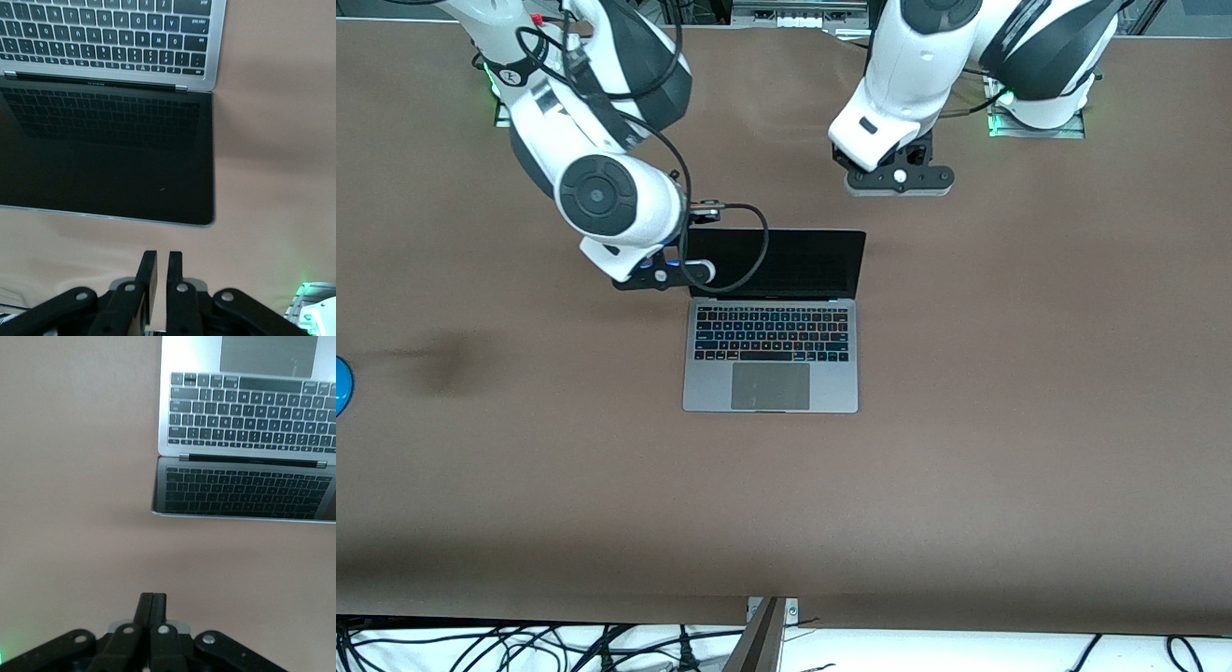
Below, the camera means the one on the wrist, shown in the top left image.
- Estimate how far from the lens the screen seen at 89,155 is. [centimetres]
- About 24 centimetres
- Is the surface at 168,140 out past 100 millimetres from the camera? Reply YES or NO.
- YES
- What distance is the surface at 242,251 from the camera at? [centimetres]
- About 51 centimetres
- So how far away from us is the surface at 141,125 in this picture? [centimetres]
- About 28 centimetres
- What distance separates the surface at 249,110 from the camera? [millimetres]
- About 355 millimetres
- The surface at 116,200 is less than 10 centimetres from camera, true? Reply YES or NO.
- NO
